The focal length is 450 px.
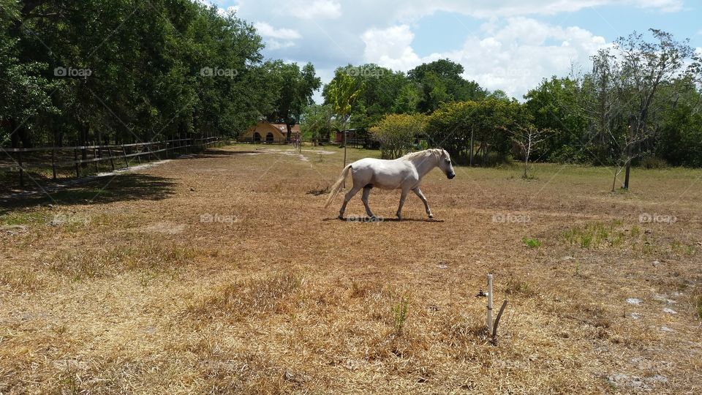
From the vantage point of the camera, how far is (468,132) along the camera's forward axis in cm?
3331

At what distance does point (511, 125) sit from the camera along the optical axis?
32281 millimetres

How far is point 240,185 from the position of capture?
1767 cm

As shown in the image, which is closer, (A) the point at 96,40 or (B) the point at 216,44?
(A) the point at 96,40

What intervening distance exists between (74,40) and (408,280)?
499 inches

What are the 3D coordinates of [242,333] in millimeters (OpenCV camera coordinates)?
(-1115, 1393, 4656)

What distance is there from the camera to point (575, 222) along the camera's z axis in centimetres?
1161

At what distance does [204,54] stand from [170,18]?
647 centimetres

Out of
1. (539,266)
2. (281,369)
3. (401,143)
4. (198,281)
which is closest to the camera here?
(281,369)

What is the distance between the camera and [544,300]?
5.82 metres

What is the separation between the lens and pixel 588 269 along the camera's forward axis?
7.38 metres

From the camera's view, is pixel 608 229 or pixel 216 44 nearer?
pixel 608 229

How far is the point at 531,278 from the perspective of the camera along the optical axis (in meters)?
6.84

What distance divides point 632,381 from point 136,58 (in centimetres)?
1634

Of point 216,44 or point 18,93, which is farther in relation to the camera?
point 216,44

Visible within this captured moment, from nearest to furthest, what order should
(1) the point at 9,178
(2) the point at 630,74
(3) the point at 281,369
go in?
1. (3) the point at 281,369
2. (1) the point at 9,178
3. (2) the point at 630,74

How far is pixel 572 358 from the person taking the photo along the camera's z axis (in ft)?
14.2

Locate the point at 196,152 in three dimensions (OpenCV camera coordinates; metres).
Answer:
(-13.93, -4.05, 40.84)

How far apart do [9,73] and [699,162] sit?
40710mm

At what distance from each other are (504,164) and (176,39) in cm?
2404

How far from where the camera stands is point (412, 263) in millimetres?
7484

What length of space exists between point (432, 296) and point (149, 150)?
28624mm

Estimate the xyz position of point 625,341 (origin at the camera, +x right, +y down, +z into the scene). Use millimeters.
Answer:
(2836, 1484, 4684)
